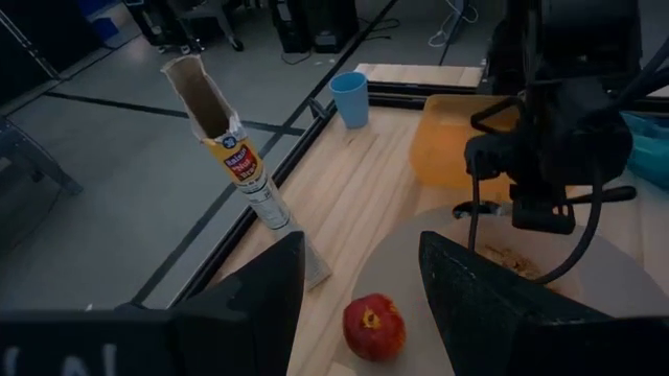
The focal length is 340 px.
Prompt: The surface at (x=253, y=91) closer than the surface at (x=407, y=220)?
Response: no

Prompt: Is the surface at (x=336, y=27) farther from the camera than the surface at (x=17, y=132), or is it the other way around?
Response: the surface at (x=336, y=27)

Prompt: How far does the surface at (x=113, y=161) lie from the point of view of this shot? Round it.
Response: roughly 9 ft

Prompt: I want to know how far the surface at (x=330, y=25) is from the camera. Round it.
Response: roughly 10 ft

Prompt: Find the distance between the surface at (x=330, y=25) and the surface at (x=635, y=148). Round it.
Response: roughly 10 ft

